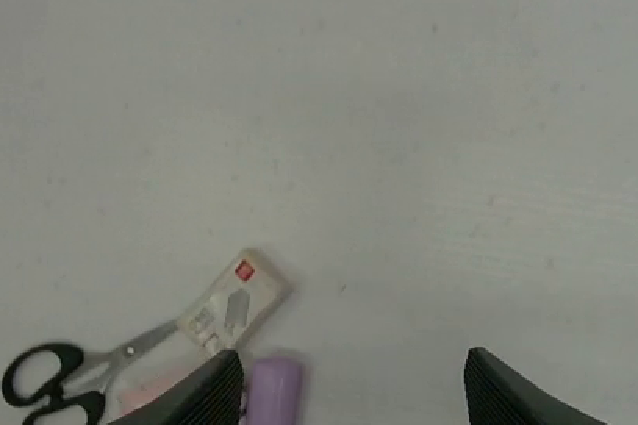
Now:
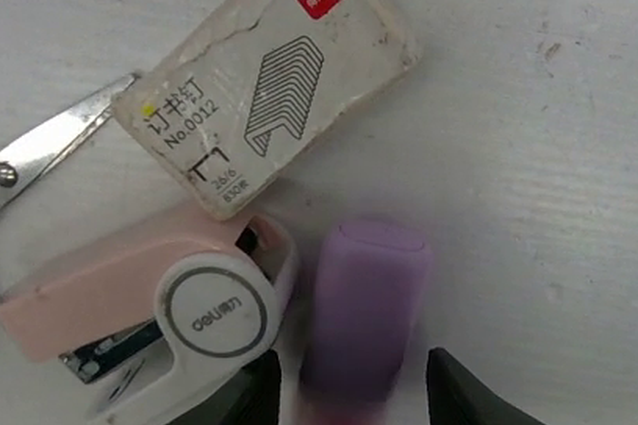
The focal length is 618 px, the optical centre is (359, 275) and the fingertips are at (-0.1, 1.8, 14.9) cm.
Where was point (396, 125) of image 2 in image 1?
[286, 317]
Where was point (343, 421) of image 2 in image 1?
out of view
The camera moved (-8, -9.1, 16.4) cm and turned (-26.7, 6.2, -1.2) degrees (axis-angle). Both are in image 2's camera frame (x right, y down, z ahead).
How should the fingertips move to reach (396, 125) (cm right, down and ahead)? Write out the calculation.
In image 1: (286, 317)
Lens distortion: small
With the camera's turn undone = (286, 317) rotated by (26.7, -6.2, 1.2) degrees = (209, 10)
Parallax in x = 209 - 396 = -187 px
Pixels from centre = 209 - 359 = -150 px
Depth = (focal length × move right - pixels from centre × move ahead) / parallax = (618 × (-8) - (-150) × 16.4) / (-187) = (-4944 - (-2460)) / (-187) = -2484 / (-187) = 13.3 cm
Right of the camera = (x - centre x) × depth / focal length = (396 - 359) × 13.3 / 618 = 0.8 cm
Down from the camera = (y - centre y) × depth / focal length = (125 - 275) × 13.3 / 618 = -3.2 cm
Offset = (right, down, depth) - fingertips = (0.8, -3.2, 13.3) - (-0.1, 1.8, 14.9) = (0.9, -5.0, -1.6) cm
If I closed now, would that point be between the fingertips? no
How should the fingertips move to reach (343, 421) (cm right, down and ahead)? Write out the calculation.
In image 1: out of view, so can't triangulate
Estimated depth ≈ 14.8 cm
Right of the camera = (x - centre x) × depth / focal length = (343 - 359) × 14.8 / 618 = -0.4 cm
Down from the camera = (y - centre y) × depth / focal length = (421 - 275) × 14.8 / 618 = 3.5 cm
Offset = (right, down, depth) - fingertips = (-0.4, 3.5, 14.8) - (-0.1, 1.8, 14.9) = (-0.3, 1.7, -0.1) cm
If I closed now, would that point be between the fingertips? yes
